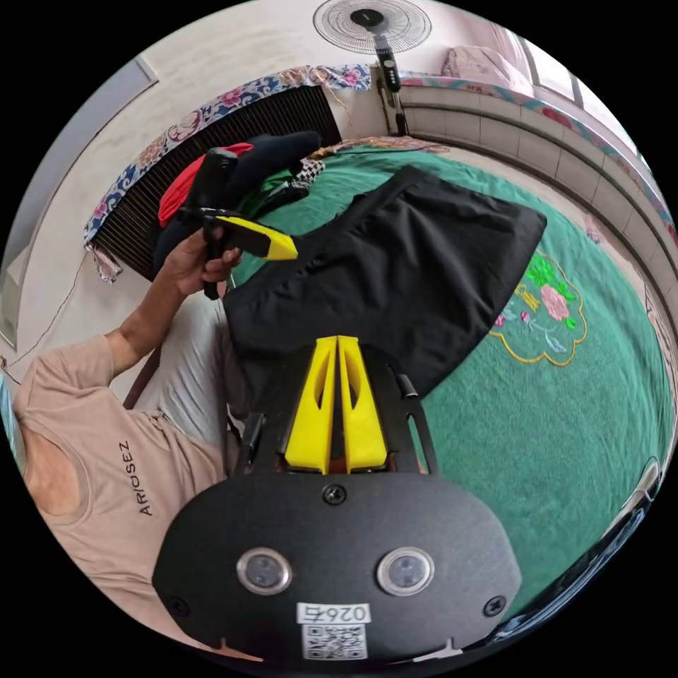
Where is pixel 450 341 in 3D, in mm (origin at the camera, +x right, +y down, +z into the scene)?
(170, -4, 284)

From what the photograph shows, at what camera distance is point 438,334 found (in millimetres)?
293

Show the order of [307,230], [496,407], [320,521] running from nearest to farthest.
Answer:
[320,521]
[496,407]
[307,230]

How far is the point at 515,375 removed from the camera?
0.776 ft

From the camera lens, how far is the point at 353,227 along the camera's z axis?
422mm

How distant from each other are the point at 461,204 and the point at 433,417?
50.7 cm

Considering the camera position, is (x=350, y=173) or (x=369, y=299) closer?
(x=369, y=299)

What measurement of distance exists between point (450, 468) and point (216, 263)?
16.02 inches

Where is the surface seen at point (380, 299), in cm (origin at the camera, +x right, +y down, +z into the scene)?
(6.6, -7.7, 33.8)

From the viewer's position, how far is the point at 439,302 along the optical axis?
1.015ft

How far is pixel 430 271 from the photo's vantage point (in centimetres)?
33.2

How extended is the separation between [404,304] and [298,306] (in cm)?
19.5

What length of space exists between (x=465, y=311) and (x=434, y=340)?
7.8cm

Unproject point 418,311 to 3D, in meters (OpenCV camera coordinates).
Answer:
(0.127, -0.055, 0.314)

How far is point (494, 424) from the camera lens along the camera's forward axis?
22.2cm

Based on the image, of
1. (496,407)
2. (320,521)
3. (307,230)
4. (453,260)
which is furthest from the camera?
(307,230)

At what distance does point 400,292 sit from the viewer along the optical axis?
0.334 meters

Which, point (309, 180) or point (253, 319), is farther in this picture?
point (309, 180)

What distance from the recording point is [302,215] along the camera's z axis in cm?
55.7

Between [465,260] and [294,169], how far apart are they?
0.649 metres

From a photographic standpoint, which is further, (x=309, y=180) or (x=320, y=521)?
(x=309, y=180)

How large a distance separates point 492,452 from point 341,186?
0.844 metres

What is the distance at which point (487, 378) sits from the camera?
25.1cm
